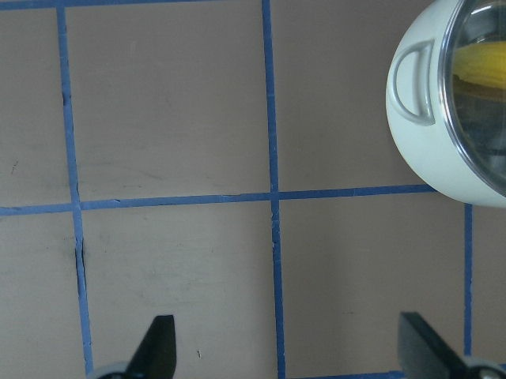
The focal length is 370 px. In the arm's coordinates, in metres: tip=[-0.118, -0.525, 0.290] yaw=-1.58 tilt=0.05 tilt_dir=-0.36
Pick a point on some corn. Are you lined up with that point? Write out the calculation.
Corn: pixel (478, 62)
Where the gripper would land: (261, 224)
Error right in the image: about 0.211 m
Error up in the image: about 0.170 m
Image right, in the arm's axes = (cos(yaw), sin(yaw)) = (cos(-1.58), sin(-1.58)) = (-0.009, -1.000)
Image up, in the arm's axes = (-sin(yaw), cos(yaw)) = (1.000, -0.009)
Move = error right * image right + error up * image up = 0.211 * (-0.009, -1.000) + 0.170 * (1.000, -0.009) = (0.168, -0.213) m
Goal = tip + move = (-0.118, -0.525) + (0.168, -0.213) = (0.050, -0.738) m
Distance to move = sqrt(0.168^2 + (-0.213)^2) = 0.271 m
Lined up (within 0.02 m)? 0.271 >= 0.02, so no
